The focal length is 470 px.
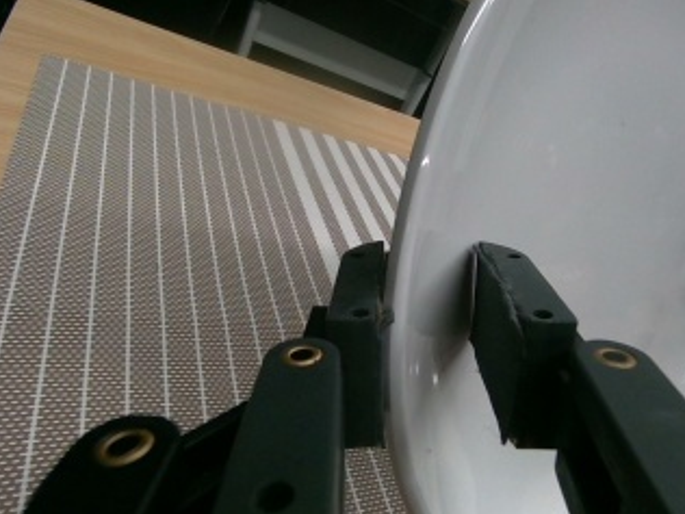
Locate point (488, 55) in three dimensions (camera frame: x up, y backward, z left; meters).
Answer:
(0.037, -0.085, -0.027)

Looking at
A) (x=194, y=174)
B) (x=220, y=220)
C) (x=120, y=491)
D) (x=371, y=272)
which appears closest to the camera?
(x=120, y=491)

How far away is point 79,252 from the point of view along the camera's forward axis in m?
0.210

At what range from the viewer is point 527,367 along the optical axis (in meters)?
0.071

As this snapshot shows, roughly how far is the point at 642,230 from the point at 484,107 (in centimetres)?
11.3

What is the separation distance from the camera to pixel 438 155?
81 millimetres

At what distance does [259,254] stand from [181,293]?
53 millimetres

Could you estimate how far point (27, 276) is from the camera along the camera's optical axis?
0.192m

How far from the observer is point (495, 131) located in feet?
0.313

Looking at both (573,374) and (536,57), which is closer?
(573,374)

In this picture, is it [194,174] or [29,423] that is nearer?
[29,423]

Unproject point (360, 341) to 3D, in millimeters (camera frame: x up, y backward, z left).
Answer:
(-14, -76, -3)

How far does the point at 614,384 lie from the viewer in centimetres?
6.0

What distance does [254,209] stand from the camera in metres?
0.287

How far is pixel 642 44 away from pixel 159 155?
0.822 ft

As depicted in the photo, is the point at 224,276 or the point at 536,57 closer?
the point at 536,57

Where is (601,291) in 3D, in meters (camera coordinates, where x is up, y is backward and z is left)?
(-0.012, -0.160, -0.093)

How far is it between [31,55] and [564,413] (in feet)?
1.184

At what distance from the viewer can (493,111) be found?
0.305ft

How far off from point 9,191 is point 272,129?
0.196 m

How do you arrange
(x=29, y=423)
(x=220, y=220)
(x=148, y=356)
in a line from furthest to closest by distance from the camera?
(x=220, y=220) > (x=148, y=356) > (x=29, y=423)

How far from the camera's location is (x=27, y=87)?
281mm

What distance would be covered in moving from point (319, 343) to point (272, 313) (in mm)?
160
